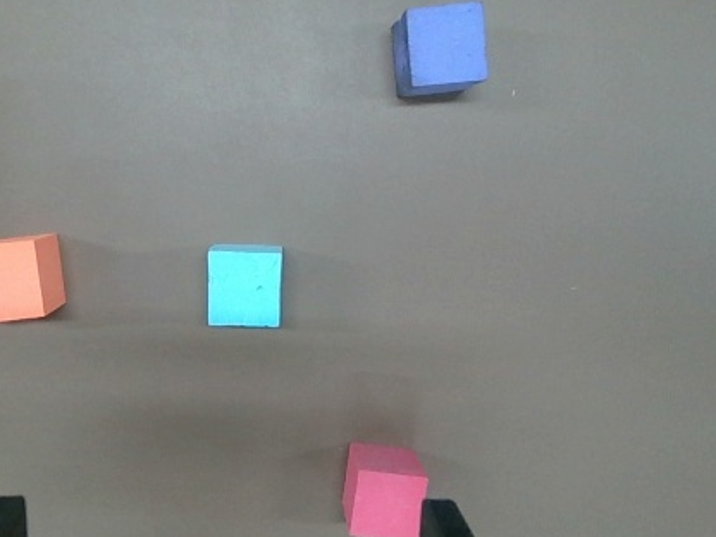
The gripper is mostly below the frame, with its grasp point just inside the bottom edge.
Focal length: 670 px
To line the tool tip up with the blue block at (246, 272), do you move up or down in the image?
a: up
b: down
a: up
